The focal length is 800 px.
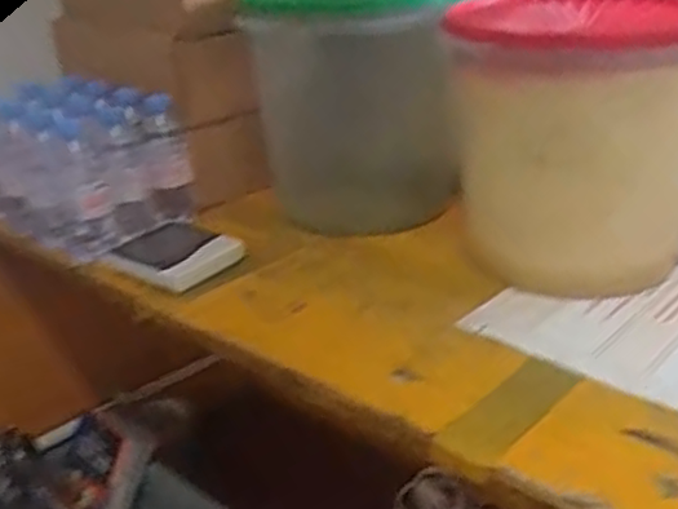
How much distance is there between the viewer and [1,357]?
1078 millimetres

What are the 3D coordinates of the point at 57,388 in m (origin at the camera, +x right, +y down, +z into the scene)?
(-0.378, 0.180, 1.105)

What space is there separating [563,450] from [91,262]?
21.18 inches

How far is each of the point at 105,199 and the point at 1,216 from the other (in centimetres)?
18.3

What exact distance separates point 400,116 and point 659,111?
503 millimetres

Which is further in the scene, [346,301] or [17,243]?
[17,243]

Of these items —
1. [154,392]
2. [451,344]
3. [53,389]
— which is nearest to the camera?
[451,344]

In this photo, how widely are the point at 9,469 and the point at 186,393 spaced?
0.32m

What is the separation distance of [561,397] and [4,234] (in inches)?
27.75

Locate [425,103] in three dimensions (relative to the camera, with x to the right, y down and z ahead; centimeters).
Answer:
(12.2, -21.2, 113.0)

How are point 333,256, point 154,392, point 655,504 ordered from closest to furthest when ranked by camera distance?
point 655,504 → point 333,256 → point 154,392

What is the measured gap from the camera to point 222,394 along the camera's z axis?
123.5cm

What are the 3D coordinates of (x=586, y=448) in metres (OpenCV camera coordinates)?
(0.165, 0.129, 0.527)

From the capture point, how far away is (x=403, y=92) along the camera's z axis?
43.05 inches

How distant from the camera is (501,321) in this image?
699mm

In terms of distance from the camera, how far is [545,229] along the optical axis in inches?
29.97

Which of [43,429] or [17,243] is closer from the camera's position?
[17,243]

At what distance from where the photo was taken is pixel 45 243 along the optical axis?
0.96 meters

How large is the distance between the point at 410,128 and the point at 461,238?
0.41m

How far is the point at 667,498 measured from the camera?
0.49 metres

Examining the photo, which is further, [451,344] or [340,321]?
[340,321]

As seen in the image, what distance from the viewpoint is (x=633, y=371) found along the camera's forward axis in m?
0.62

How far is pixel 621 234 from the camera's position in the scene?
0.76 m
